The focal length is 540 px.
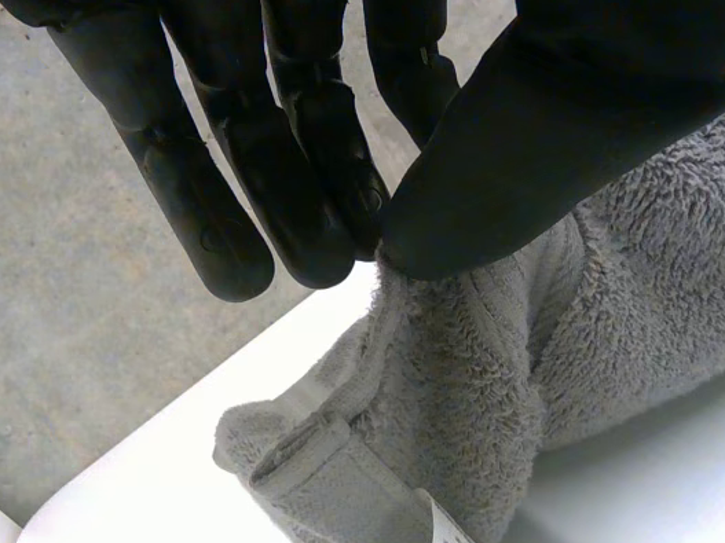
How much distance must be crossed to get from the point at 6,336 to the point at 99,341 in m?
0.085

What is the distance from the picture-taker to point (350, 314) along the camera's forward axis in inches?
21.46

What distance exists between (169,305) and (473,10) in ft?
1.698

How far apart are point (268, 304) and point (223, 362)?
3.31 inches

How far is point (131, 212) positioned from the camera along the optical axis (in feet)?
1.899

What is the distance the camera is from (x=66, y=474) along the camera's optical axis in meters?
0.581

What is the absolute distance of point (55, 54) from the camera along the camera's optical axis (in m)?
0.543

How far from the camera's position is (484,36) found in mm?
697

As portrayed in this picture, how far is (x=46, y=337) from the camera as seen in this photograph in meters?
0.563

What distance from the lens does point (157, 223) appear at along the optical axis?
58.8cm

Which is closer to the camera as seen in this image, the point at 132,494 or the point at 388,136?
the point at 132,494

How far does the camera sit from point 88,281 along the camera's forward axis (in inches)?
22.49

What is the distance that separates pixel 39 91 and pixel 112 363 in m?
0.283

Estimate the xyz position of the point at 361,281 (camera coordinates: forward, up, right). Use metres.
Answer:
(0.602, -0.011, -0.001)

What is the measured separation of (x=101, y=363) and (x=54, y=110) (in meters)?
0.261

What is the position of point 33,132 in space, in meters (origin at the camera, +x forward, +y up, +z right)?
(0.542, 0.136, -0.322)

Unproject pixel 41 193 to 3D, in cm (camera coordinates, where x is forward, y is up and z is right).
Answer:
(54.9, 7.8, -31.9)

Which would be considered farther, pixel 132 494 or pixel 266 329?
pixel 266 329

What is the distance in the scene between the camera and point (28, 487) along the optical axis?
22.44 inches
